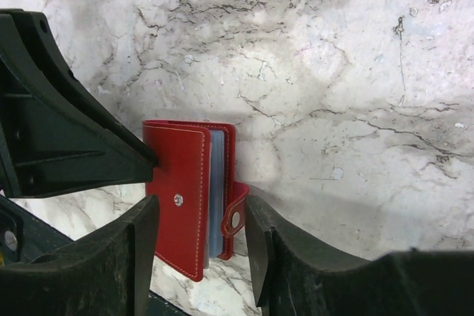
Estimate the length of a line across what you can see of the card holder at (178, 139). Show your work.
Real size ≈ 10.5 cm
Edge pixels: (193, 122), (201, 279)
Apparent size = √((201 − 193)² + (279 − 122)²) = 157 px
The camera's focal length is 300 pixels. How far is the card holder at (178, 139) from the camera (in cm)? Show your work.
Distance from the camera = focal length × real size / apparent size = 300 × 10.5 / 157 = 20.1 cm
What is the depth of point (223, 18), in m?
0.20
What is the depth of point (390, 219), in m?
0.17
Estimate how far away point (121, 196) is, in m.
0.28
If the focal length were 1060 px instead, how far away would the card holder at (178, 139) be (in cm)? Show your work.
Distance from the camera = focal length × real size / apparent size = 1060 × 10.5 / 157 = 70.9 cm
